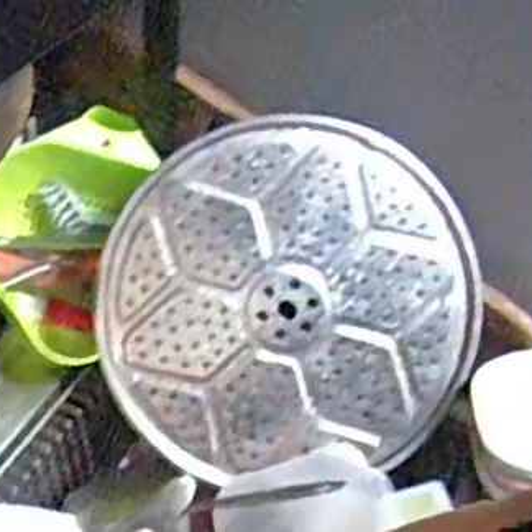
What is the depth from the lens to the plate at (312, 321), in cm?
73.2
